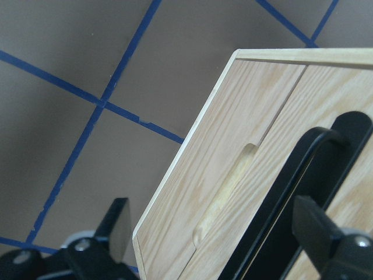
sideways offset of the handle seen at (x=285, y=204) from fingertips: right: 1.9 in
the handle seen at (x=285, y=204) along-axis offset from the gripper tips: 0.7 in
